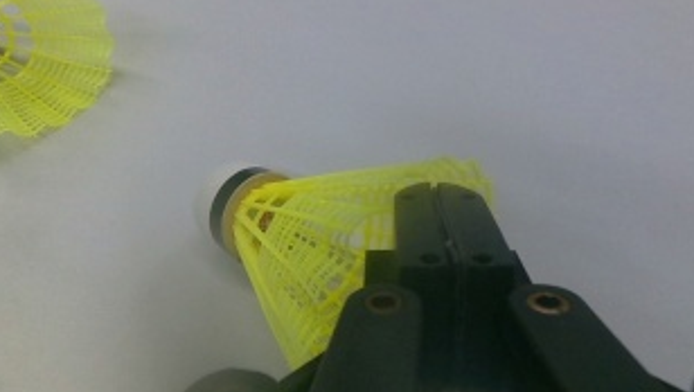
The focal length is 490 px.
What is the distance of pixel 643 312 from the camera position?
0.132 meters

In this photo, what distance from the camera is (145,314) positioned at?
0.146m

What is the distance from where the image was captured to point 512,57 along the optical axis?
0.651ft

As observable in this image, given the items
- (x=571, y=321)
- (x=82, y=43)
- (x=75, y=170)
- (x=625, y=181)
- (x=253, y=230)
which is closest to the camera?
(x=571, y=321)

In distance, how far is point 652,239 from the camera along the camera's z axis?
5.68 inches

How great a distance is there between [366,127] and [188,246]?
7.4 cm

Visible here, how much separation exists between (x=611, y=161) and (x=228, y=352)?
138mm

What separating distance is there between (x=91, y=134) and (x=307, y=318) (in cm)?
12.5

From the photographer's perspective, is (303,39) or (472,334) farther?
(303,39)

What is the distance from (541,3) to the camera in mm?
219

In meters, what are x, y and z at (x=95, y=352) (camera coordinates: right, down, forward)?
(-0.069, 0.043, 0.141)

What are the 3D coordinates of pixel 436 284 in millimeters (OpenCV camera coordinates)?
(15, 15, 80)

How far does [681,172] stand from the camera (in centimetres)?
15.8

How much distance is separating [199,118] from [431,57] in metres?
0.096

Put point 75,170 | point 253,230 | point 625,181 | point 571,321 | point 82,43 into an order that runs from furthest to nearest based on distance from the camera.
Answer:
point 82,43 > point 75,170 > point 625,181 > point 253,230 > point 571,321

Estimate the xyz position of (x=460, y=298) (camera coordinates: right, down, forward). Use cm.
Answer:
(1.9, 1.7, 7.9)

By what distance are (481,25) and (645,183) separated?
0.099 m

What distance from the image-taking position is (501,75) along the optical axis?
192 millimetres

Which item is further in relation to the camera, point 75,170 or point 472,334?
point 75,170

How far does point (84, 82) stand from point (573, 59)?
19.8 centimetres

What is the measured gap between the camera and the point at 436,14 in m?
0.219

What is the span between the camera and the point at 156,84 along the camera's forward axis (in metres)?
0.204

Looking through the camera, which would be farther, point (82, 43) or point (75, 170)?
point (82, 43)
